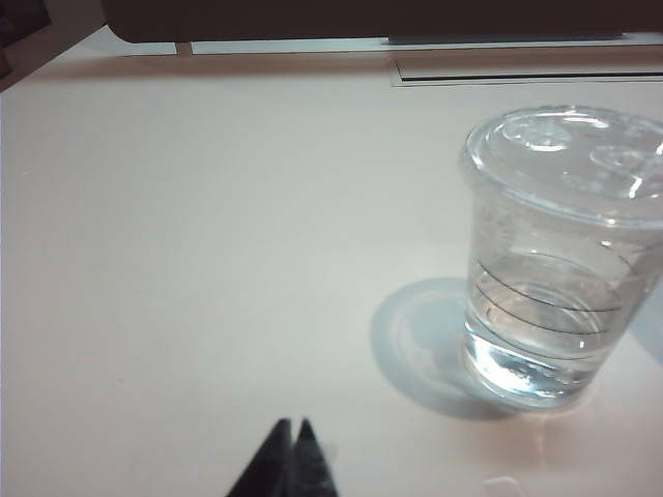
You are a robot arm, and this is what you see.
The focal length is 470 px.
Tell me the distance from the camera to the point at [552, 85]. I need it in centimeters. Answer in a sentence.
The distance between the camera and the point at [552, 85] comes out to 59.3 cm.
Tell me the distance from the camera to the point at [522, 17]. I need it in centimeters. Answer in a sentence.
The distance between the camera and the point at [522, 17] comes out to 69.6 cm.
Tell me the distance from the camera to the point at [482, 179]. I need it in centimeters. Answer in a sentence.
The distance between the camera and the point at [482, 179] comes out to 17.5 cm.
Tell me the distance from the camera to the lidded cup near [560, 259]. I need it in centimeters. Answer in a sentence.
The distance between the camera and the lidded cup near [560, 259] comes out to 17.1 cm.
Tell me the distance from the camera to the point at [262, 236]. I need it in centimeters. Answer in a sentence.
The distance between the camera and the point at [262, 236] comes out to 35.5 cm.
